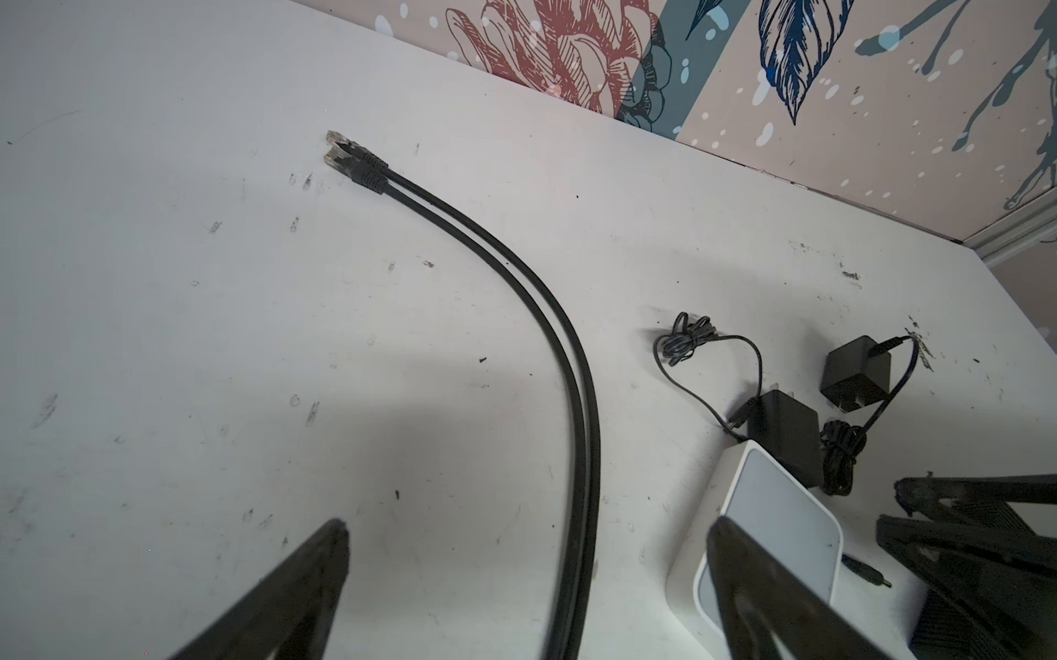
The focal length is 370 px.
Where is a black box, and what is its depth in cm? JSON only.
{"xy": [853, 386], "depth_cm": 28.6}
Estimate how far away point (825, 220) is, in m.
0.465
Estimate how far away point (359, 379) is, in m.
0.199
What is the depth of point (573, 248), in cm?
30.1
